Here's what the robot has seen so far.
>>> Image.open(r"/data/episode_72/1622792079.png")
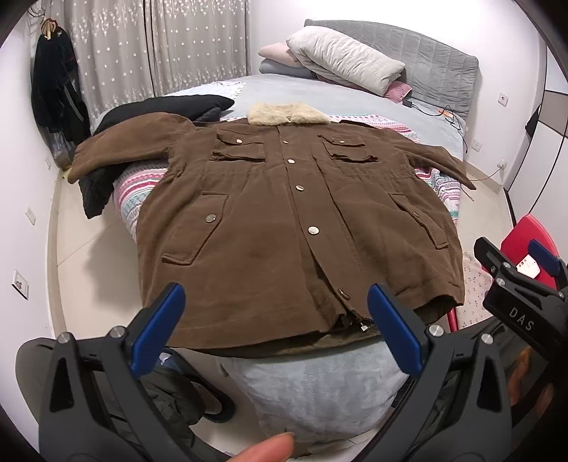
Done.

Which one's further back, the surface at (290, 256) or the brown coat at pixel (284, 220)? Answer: The brown coat at pixel (284, 220).
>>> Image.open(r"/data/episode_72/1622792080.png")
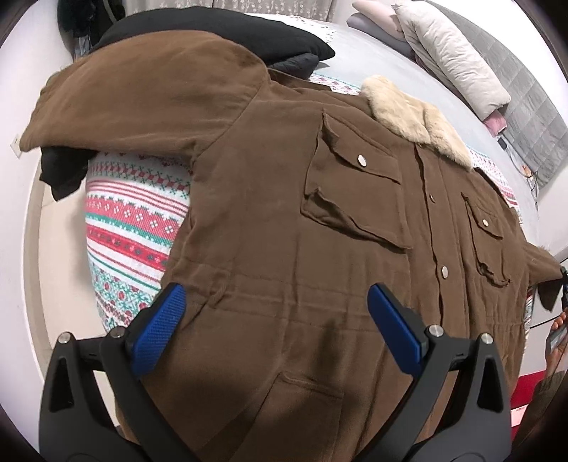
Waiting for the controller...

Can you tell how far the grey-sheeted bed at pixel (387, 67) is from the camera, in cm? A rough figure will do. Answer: 62 centimetres.
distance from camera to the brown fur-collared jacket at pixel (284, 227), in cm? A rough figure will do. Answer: 15 centimetres.
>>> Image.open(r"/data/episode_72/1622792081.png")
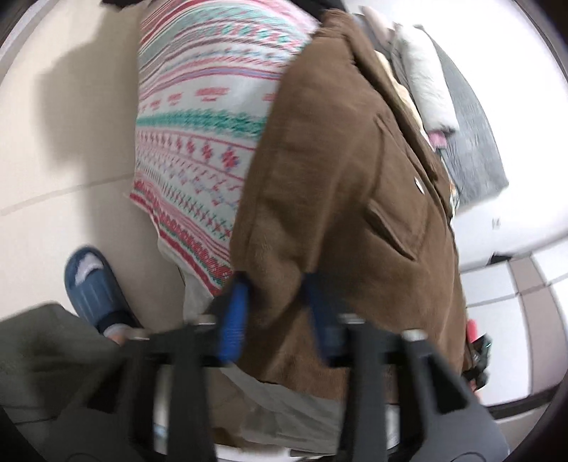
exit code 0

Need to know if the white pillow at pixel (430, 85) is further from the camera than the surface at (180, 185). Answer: Yes.
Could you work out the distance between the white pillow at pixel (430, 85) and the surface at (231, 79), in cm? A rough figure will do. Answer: 166 centimetres.
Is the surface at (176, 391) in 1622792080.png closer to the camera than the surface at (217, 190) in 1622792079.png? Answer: Yes.
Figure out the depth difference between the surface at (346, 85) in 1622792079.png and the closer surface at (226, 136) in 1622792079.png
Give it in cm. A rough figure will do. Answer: 83 centimetres.
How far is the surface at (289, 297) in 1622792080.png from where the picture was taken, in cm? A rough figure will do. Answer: 13 centimetres.
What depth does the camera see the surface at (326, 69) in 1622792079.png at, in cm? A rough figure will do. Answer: 131 centimetres.
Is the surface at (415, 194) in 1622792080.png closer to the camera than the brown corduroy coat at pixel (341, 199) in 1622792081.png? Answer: No.
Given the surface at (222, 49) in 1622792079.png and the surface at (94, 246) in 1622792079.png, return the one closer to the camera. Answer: The surface at (94, 246) in 1622792079.png.
